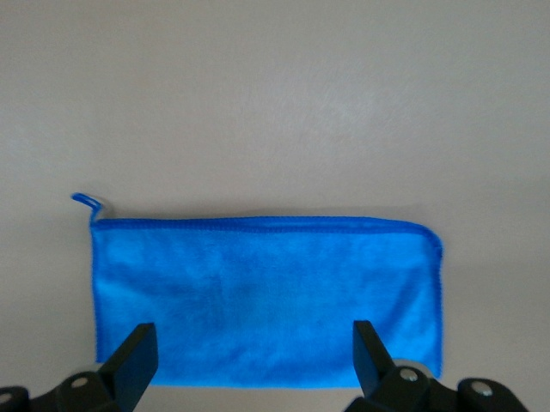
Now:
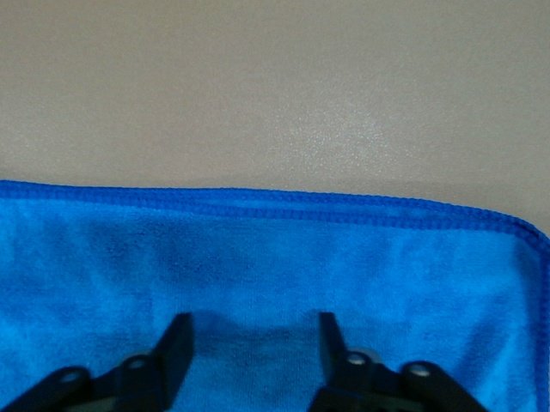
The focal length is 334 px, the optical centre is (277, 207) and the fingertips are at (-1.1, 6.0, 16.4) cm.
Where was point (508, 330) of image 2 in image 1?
[420, 287]
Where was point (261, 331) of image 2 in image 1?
[282, 294]
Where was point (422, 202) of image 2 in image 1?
[369, 219]
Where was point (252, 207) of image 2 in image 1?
[273, 226]
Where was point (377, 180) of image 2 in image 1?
[344, 206]
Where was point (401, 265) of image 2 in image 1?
[359, 254]
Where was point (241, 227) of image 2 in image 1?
[268, 238]
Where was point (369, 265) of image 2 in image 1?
[340, 255]
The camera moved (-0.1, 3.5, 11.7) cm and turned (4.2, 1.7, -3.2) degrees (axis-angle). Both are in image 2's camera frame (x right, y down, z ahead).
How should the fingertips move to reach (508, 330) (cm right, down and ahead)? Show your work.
Match in image 1: (420, 287)
Lens distortion: small
Without the rotation = (420, 287) rotated by (-4.2, -1.7, 3.2) degrees = (406, 320)
Shift in x = 406 - 508 = -102 px
Pixels from centre = 406 - 277 = 129 px
Depth = (focal length × move right - pixels from centre × move ahead) / shift = (334 × (-0.1) - 129 × 11.7) / (-102) = (-33.4 - 1509.3) / (-102) = -1542.7 / (-102) = 15.1 cm
Right of the camera ≈ 10.6 cm
Down from the camera ≈ 5.6 cm
From the fingertips = (right, down, depth) - fingertips = (10.6, 5.6, 15.1) - (-1.1, 6.0, 16.4) = (11.7, -0.4, -1.3) cm
Between the fingers? no
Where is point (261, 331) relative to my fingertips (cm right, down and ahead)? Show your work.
Match in image 1: (282, 294)
Lens distortion: small
Without the rotation = (282, 294) rotated by (-4.2, -1.7, 3.2) degrees = (266, 321)
Shift in y = 321 - 331 = -10 px
Pixels from centre = 321 - 207 = 114 px
Depth = (focal length × move down - pixels from centre × move ahead) / shift = (334 × 3.5 - 114 × 11.7) / (-10) = (1169 - 1333.8) / (-10) = -164.8 / (-10) = 16.5 cm
Right of the camera = (x - centre x) × depth / focal length = (261 - 277) × 16.5 / 334 = -0.8 cm
Down from the camera = (y - centre y) × depth / focal length = (331 - 207) × 16.5 / 334 = 6.1 cm
From the fingertips = (right, down, depth) - fingertips = (-0.8, 6.1, 16.5) - (-1.1, 6.0, 16.4) = (0.3, 0.1, 0.1) cm
Between the fingers? yes
